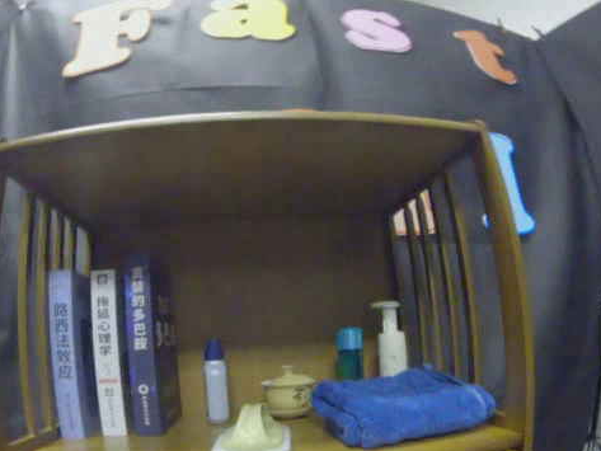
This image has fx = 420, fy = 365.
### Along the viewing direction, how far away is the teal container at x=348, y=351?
Its depth is about 60.2 centimeters.

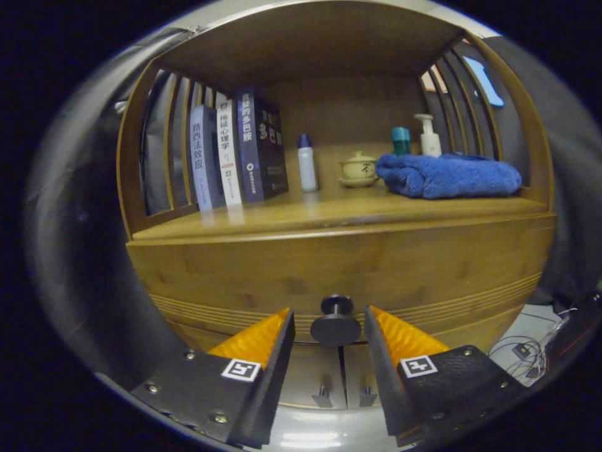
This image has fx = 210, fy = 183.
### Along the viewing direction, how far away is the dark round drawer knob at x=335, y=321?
Its depth is about 11.6 centimeters.

